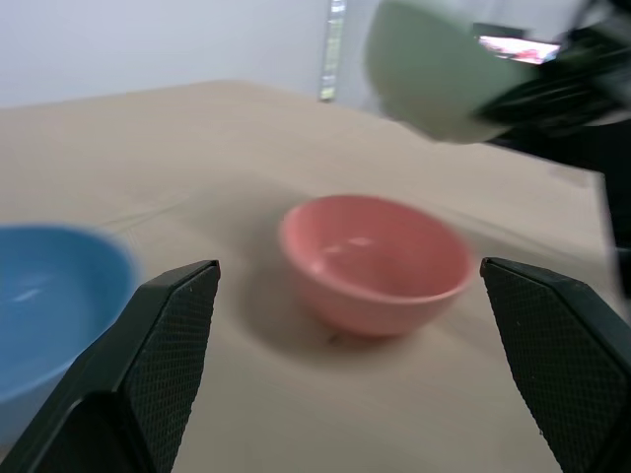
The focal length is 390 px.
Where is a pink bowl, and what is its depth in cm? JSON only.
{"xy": [378, 266], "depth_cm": 31.3}
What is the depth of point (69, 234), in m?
0.239
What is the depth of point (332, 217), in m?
0.319
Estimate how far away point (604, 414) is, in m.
0.061
